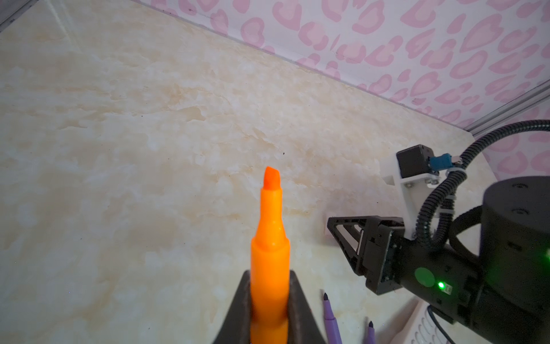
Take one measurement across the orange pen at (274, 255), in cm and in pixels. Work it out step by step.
Actual span ≈ 1.5 cm
Opposite edges: (251, 255), (289, 255)
Apparent span = 289 - 251 = 38 px
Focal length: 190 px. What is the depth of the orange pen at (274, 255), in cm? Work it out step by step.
Distance = focal length · actual span / apparent span = 190 · 1.5 / 38 = 7.5 cm
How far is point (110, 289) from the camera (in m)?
0.19
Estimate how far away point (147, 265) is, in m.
0.21
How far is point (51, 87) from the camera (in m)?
0.26
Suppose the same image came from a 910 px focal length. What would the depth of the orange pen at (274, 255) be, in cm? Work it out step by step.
Distance = focal length · actual span / apparent span = 910 · 1.5 / 38 = 35.9 cm
